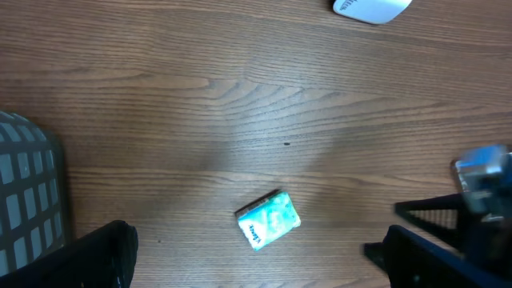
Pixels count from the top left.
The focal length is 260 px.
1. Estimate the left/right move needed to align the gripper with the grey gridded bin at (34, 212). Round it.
left 20cm
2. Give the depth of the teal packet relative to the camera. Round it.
34cm
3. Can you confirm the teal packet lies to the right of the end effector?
yes
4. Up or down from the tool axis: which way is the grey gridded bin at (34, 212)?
down
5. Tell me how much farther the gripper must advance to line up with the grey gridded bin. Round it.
11cm
